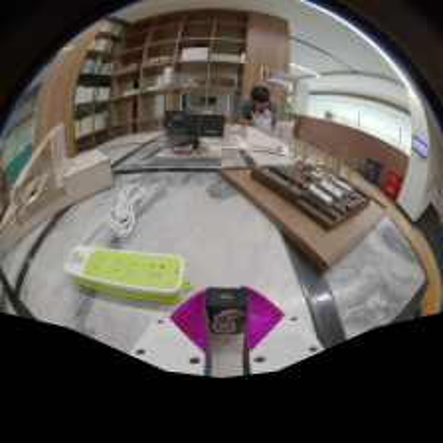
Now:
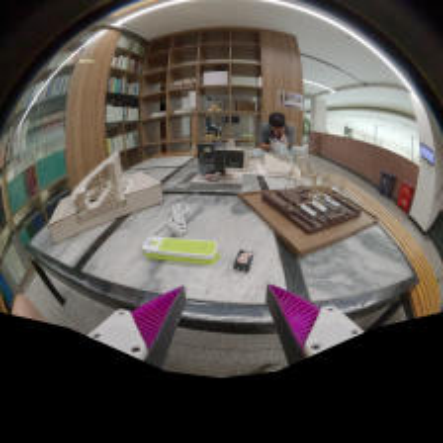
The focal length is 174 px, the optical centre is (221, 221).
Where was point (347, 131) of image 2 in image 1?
[328, 116]
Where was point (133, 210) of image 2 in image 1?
[75, 200]
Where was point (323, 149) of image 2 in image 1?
[302, 131]
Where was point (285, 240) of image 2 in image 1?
[300, 242]
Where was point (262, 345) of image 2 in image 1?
hidden
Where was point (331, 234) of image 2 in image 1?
[352, 229]
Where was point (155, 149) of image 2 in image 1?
[125, 129]
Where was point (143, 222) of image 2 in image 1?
[81, 217]
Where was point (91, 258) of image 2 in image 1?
[26, 276]
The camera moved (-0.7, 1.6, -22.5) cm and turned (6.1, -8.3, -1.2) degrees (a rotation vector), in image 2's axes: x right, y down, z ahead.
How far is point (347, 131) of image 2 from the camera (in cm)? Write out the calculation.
Same point in image 1: (328, 116)
Lens distortion: too large to triangulate
Estimated depth ≈ 483.5 cm
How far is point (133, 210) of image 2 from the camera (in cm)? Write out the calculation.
Same point in image 1: (75, 200)
Lens distortion: too large to triangulate
Estimated depth ≈ 65.0 cm
